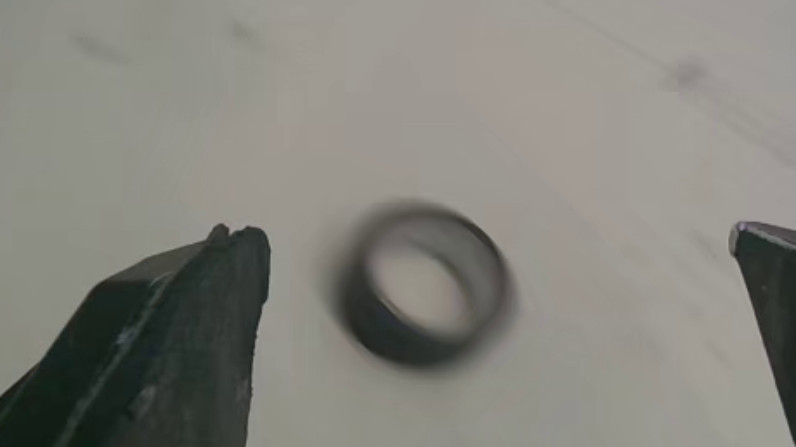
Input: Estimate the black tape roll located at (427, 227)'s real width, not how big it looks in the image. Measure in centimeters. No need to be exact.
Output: 5 cm wide.
